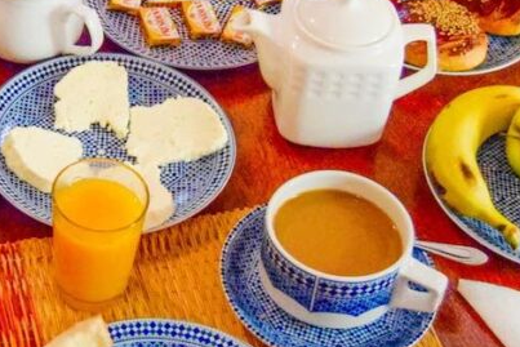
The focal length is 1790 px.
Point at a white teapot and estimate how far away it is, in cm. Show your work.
Position in the image: (334, 63)
Endpoints: (261, 66), (435, 61)
Apparent size = √((435 − 261)² + (66 − 61)²) = 174 px
Actual size ≈ 13.7 cm
Depth = focal length × actual size / apparent size = 1790 × 13.7 / 174 = 140.9 cm
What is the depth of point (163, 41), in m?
1.540
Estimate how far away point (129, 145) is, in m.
1.437
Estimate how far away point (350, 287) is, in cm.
124.0
